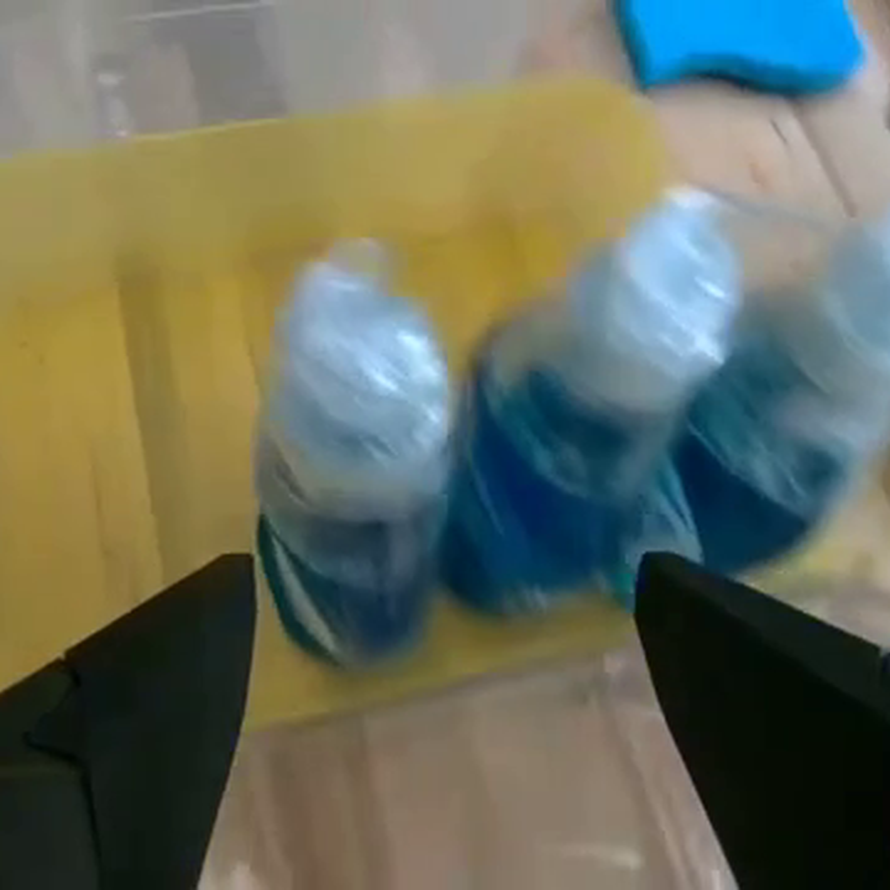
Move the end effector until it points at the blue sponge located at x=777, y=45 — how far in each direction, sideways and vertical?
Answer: right: 16.6 cm, then up: 9.9 cm
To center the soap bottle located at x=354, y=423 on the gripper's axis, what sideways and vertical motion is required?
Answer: left: 1.5 cm, then up: 1.7 cm
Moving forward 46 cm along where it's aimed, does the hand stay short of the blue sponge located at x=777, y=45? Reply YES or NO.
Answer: NO
